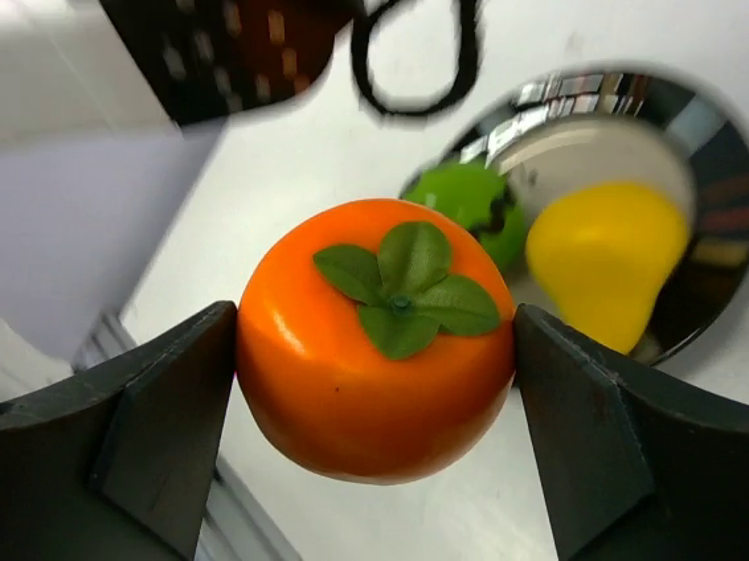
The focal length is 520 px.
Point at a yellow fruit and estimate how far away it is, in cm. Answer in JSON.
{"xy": [605, 258], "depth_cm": 25.5}
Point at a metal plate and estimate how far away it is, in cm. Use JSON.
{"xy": [716, 211], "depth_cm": 26.4}
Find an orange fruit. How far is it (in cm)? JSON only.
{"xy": [375, 339], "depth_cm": 11.7}
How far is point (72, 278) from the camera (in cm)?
69.5
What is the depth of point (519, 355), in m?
0.140
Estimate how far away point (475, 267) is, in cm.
13.8
